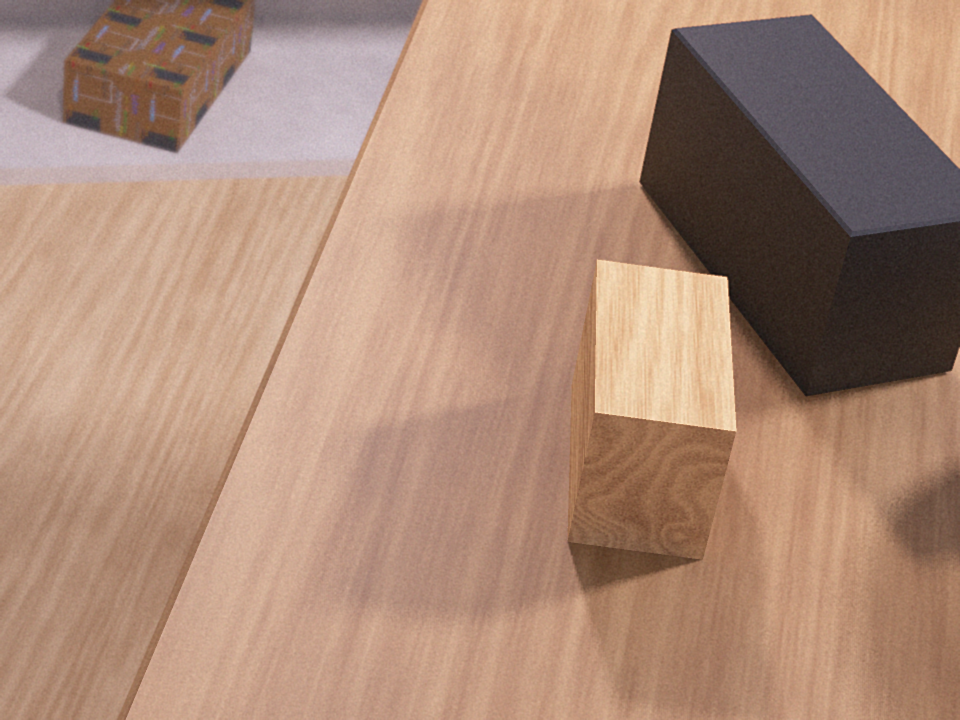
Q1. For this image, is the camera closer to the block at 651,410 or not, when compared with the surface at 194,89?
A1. Yes.

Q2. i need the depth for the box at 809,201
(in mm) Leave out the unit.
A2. 510

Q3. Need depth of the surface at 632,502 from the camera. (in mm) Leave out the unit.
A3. 469

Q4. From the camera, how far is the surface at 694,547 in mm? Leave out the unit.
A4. 475

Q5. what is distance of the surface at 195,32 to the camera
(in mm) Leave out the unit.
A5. 1871

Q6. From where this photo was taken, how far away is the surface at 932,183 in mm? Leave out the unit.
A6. 516

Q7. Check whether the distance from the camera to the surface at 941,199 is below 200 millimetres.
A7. No.

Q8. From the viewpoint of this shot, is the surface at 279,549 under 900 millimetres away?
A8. Yes.

